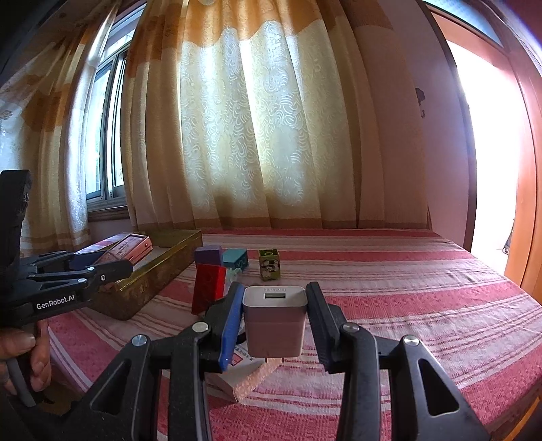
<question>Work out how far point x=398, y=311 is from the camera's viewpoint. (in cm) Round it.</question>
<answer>Around 21 centimeters</answer>
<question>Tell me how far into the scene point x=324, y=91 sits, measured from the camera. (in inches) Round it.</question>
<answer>Around 19 inches</answer>
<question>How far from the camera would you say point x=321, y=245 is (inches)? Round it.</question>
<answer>Around 19 inches</answer>
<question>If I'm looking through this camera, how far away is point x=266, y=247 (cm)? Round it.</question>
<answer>Around 48 centimeters</answer>
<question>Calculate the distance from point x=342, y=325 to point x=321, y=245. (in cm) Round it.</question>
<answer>Around 41 centimeters</answer>
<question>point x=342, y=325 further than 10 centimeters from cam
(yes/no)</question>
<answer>No</answer>
